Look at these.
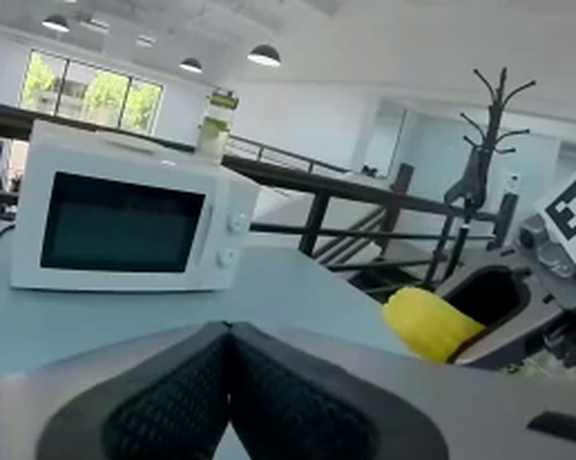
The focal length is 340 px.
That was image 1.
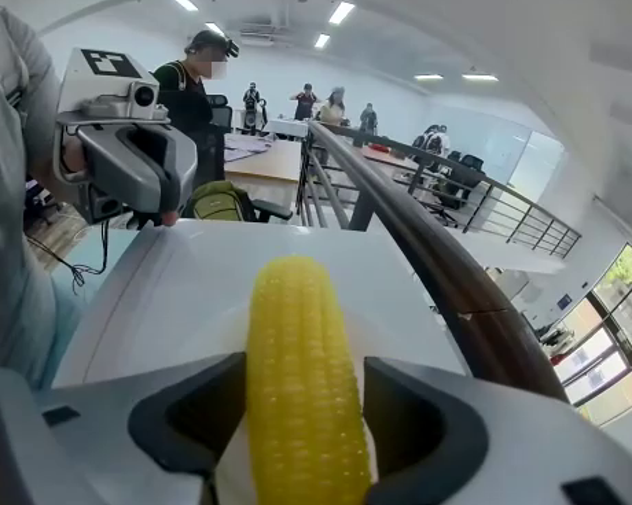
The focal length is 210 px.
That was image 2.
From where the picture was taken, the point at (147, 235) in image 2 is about 19 cm away.
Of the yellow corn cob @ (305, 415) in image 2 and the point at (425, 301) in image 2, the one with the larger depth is the point at (425, 301) in image 2.
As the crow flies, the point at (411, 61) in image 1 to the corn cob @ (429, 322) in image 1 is 528 cm.
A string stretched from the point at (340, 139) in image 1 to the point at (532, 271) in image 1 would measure 549 cm.
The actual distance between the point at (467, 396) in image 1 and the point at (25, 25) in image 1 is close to 754 cm.
